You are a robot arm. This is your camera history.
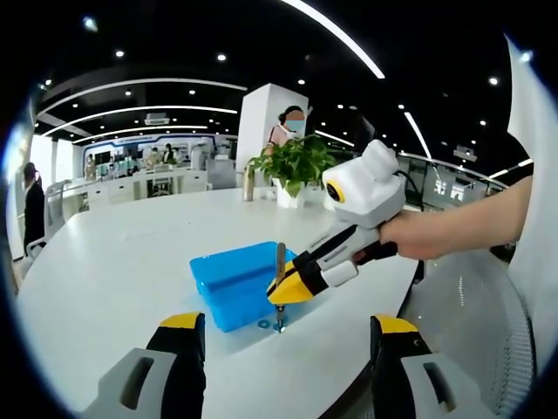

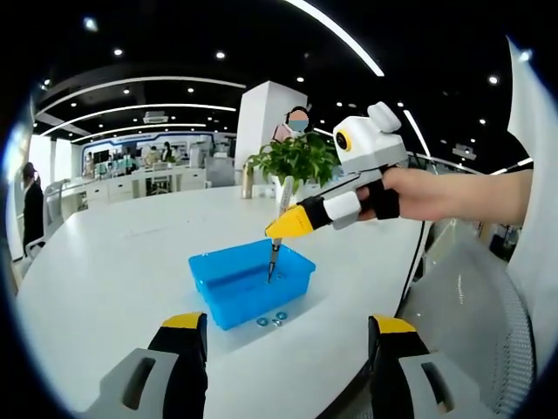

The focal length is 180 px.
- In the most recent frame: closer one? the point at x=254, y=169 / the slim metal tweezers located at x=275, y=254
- the slim metal tweezers located at x=275, y=254
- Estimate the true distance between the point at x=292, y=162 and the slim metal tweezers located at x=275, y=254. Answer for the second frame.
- about 55.5cm
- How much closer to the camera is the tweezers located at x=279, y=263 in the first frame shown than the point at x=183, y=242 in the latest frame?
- 21.1cm
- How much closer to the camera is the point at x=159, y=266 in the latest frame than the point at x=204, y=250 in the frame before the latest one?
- 9.5cm
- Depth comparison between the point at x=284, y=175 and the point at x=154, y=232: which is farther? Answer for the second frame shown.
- the point at x=284, y=175
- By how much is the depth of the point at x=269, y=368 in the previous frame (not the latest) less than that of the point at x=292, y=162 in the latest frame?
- 52.1cm
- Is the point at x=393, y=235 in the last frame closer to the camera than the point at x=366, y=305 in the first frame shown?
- nope
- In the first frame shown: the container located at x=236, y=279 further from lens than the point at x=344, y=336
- yep
